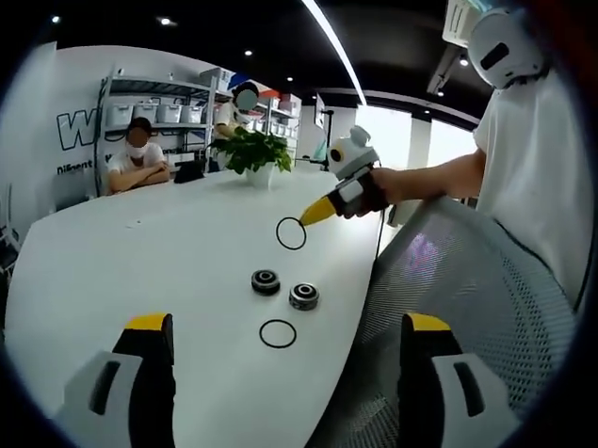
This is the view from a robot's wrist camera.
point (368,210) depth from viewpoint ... 0.332 meters.
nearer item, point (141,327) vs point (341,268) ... Point (141,327).
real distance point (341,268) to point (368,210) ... 0.120 meters.
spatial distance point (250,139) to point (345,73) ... 4.632 meters.
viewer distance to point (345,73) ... 3.818 meters.
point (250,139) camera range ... 0.898 meters.
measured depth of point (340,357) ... 0.185 meters.
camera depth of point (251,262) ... 0.352 meters.
